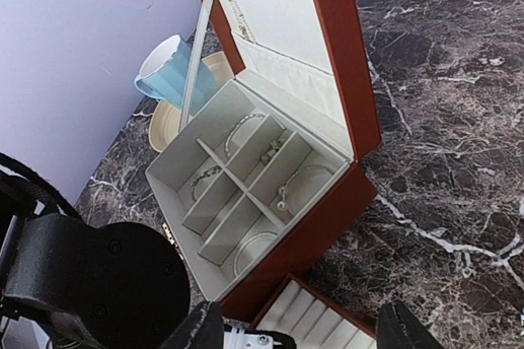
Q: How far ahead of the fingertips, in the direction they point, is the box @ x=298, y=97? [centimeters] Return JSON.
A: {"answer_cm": 26.4}
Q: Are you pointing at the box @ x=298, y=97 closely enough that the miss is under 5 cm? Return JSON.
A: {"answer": true}
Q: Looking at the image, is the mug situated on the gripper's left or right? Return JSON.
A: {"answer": "left"}
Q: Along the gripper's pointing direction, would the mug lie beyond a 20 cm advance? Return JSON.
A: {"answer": true}
